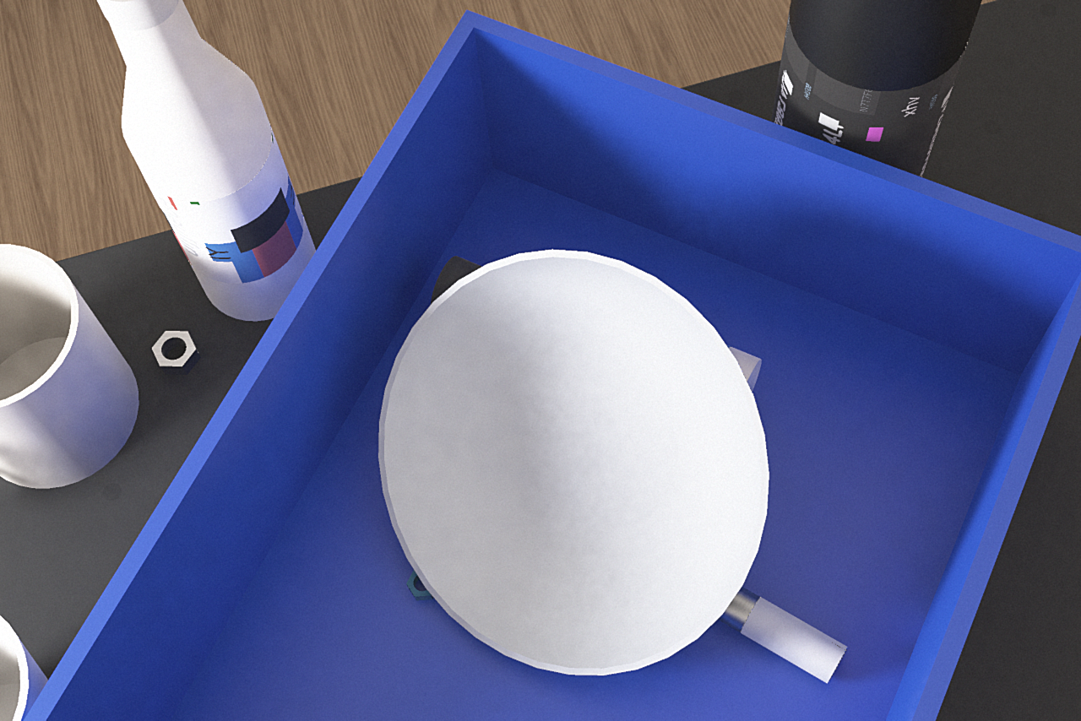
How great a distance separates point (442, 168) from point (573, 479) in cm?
16.1

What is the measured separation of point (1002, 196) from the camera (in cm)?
76.7

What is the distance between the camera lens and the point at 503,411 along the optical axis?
0.694 meters

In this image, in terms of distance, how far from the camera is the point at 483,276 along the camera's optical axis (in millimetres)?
647

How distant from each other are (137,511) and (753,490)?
296 mm

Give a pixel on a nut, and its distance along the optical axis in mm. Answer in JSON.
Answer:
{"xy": [168, 345], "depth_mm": 746}

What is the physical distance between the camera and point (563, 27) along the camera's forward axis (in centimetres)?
185.7

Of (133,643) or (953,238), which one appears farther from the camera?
(953,238)

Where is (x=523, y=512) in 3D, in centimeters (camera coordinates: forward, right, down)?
(69.5, -0.8, 7.0)

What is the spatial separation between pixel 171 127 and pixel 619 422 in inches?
9.07

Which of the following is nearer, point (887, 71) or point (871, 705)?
point (887, 71)

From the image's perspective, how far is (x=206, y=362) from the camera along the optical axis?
747 mm

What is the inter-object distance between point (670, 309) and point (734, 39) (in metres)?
1.278

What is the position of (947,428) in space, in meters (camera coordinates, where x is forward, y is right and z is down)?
(0.711, 0.193, 0.032)

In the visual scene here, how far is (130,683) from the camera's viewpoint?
611 millimetres

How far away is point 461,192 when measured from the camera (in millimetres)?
753

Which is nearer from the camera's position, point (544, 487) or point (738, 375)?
point (738, 375)

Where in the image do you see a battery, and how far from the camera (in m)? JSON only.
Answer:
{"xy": [784, 634], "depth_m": 0.654}

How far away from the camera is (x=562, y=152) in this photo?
738mm
